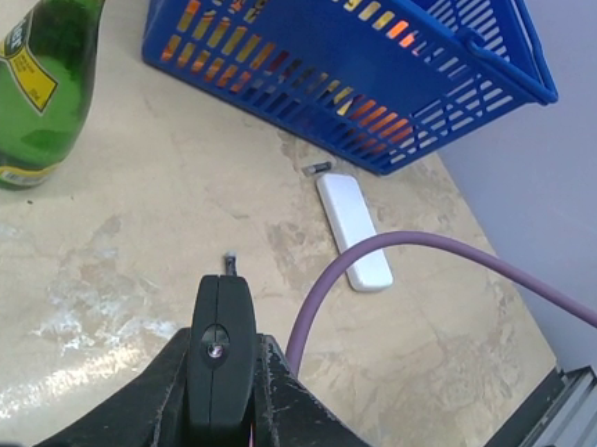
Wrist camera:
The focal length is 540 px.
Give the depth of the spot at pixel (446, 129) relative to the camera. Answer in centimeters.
61.1 cm.
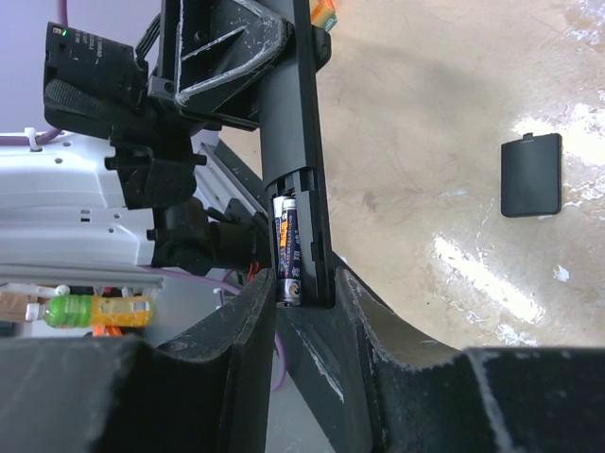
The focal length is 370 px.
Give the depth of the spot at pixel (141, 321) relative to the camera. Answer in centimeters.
78.7 cm.
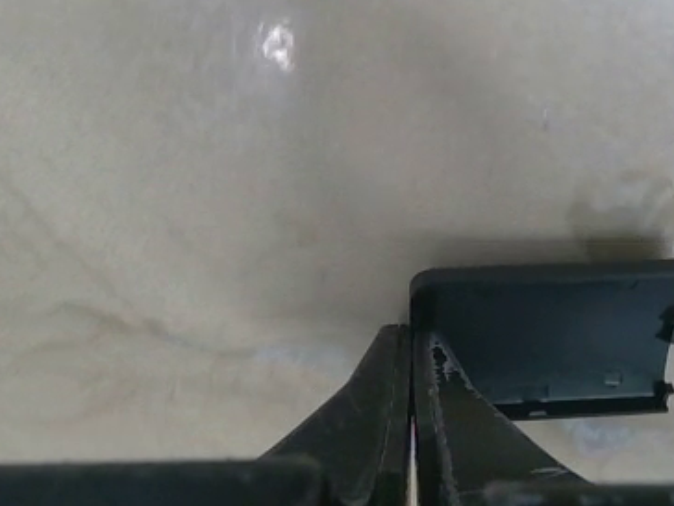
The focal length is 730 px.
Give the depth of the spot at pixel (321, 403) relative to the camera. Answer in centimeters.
16.9 cm.
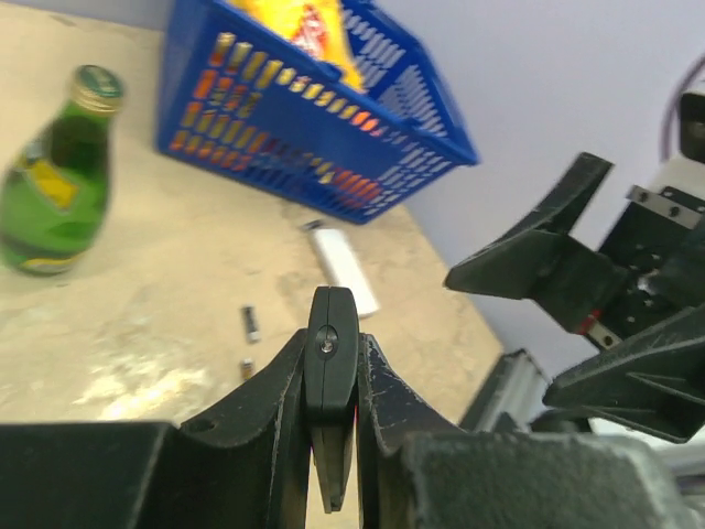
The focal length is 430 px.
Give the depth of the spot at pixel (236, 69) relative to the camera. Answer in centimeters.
41.0 cm.
